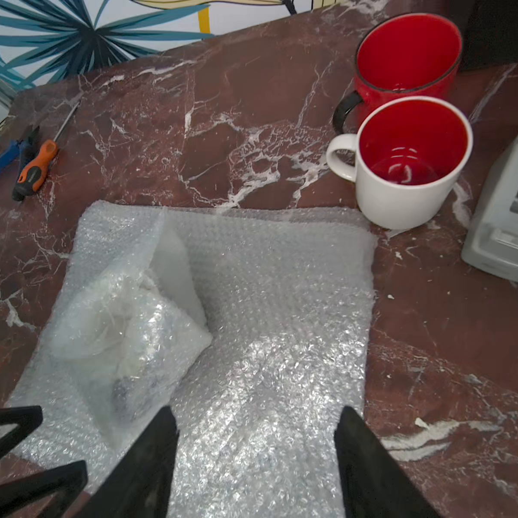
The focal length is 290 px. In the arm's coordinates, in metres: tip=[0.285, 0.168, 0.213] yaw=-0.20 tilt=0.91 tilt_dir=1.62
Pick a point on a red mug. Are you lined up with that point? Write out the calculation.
Red mug: at (409, 52)
Spot straight below the gripper: (319, 401)
Gap right in the picture ≈ 0.121 m
Gap up in the picture ≈ 0.304 m
Picture right, in the arm's axes = (cos(yaw), sin(yaw)) = (cos(-0.20), sin(-0.20)) = (0.980, -0.199)
Picture up, in the arm's axes = (-sin(yaw), cos(yaw)) = (0.199, 0.980)
Move = gap right × picture right + gap up × picture up = 0.121 × (0.980, -0.199) + 0.304 × (0.199, 0.980) = (0.179, 0.274) m
Target = tip + move = (0.285, 0.168) + (0.179, 0.274) = (0.464, 0.442) m
Length of the move = √(0.179² + 0.274²) = 0.327 m
Lined up (within 0.02 m)? 0.327 ≥ 0.02, so no
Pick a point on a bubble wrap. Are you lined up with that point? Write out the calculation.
Bubble wrap: at (282, 276)
Spot straight below the gripper: (319, 401)
Gap right in the picture ≈ -0.031 m
Gap up in the picture ≈ 0.116 m
Picture right, in the arm's axes = (cos(yaw), sin(yaw)) = (cos(-0.20), sin(-0.20)) = (0.980, -0.199)
Picture up, in the arm's axes = (-sin(yaw), cos(yaw)) = (0.199, 0.980)
Move = gap right × picture right + gap up × picture up = -0.031 × (0.980, -0.199) + 0.116 × (0.199, 0.980) = (-0.007, 0.120) m
Target = tip + move = (0.285, 0.168) + (-0.007, 0.120) = (0.278, 0.288) m
Length of the move = √((-0.007)² + 0.120²) = 0.120 m
Lined up (within 0.02 m)? 0.120 ≥ 0.02, so no
